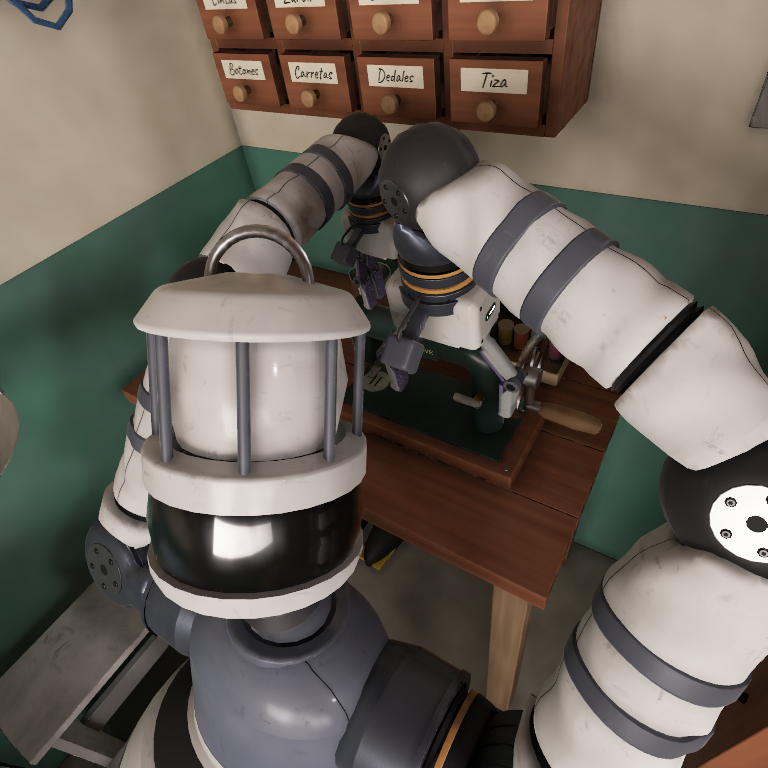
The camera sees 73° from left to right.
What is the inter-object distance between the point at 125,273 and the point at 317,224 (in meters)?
0.735

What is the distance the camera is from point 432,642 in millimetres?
1438

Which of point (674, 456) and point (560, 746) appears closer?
point (674, 456)

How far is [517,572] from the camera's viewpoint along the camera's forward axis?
2.420ft

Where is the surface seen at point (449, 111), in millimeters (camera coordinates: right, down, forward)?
(96, -399, 759)

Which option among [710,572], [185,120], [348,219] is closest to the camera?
[710,572]

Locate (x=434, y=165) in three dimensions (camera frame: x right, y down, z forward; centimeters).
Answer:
(3.1, -13.5, 31.9)

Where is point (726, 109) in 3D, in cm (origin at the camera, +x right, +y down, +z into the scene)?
(46.8, -37.5, 70.8)

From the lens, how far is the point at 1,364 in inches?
36.67

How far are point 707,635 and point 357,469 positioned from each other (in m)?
0.208

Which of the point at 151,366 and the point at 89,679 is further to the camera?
the point at 89,679

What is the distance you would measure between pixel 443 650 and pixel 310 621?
117.0 centimetres

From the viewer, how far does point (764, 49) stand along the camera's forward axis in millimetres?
649

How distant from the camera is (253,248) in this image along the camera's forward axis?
46.6cm

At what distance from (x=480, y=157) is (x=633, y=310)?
772mm

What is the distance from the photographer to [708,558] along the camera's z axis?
0.840 ft

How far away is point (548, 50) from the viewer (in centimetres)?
64.2

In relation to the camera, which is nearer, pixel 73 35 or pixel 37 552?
pixel 73 35

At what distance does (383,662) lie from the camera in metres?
0.420

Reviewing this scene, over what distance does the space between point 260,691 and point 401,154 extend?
15.60 inches

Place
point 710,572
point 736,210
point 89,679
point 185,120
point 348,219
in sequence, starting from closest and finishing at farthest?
point 710,572 → point 348,219 → point 736,210 → point 89,679 → point 185,120

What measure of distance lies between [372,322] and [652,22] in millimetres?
557

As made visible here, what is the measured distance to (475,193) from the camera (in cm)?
30.4
